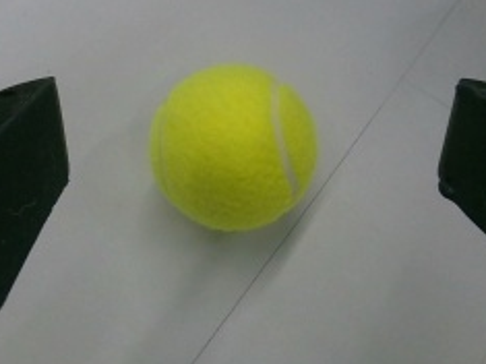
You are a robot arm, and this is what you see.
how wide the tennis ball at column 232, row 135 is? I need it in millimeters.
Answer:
Somewhere near 62 mm.
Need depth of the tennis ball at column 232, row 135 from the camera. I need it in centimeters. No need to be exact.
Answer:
Estimated at 15 cm.
